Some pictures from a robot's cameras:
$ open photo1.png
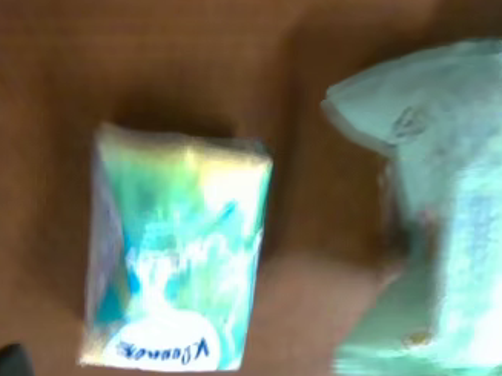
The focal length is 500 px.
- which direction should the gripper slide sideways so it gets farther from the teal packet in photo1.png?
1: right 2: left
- 2
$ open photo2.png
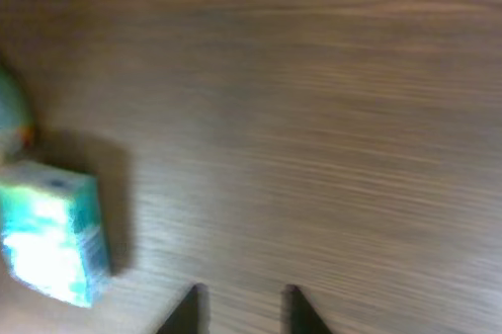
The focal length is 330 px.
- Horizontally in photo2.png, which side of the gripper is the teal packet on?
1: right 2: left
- 2
